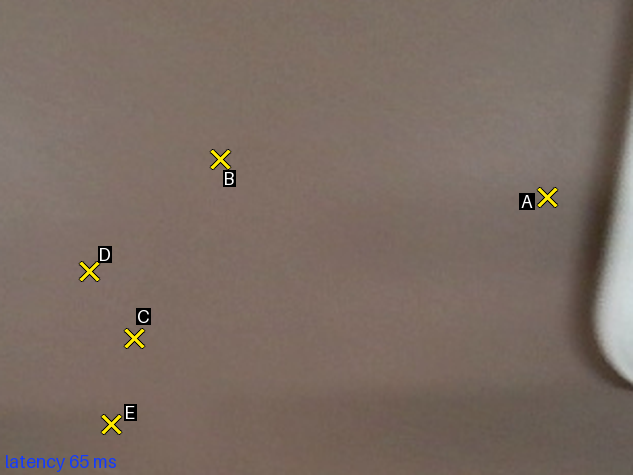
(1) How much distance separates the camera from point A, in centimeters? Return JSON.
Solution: {"answer_cm": 34.0}
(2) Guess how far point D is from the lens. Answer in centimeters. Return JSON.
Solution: {"answer_cm": 32.3}
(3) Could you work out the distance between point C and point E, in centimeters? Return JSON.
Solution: {"answer_cm": 3.9}
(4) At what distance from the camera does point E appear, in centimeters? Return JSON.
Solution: {"answer_cm": 32.8}
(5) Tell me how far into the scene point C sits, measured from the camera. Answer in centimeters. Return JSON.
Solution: {"answer_cm": 32.7}
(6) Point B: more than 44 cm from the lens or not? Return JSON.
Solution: {"answer": false}
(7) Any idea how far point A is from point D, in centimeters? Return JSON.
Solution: {"answer_cm": 19.1}
